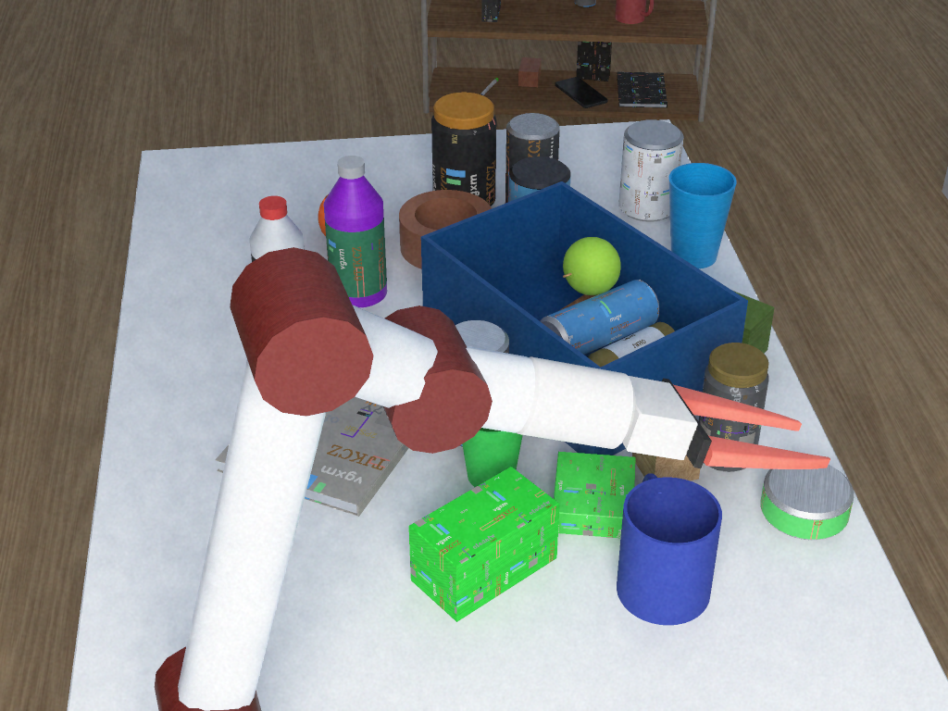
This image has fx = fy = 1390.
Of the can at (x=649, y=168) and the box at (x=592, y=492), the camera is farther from the can.
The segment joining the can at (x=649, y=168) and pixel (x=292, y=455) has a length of 3 feet.
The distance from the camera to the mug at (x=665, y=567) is 4 feet.
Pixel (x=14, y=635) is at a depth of 7 feet.
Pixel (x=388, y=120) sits 11 feet from the camera.
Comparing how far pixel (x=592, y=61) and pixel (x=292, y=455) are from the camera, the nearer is pixel (x=292, y=455).
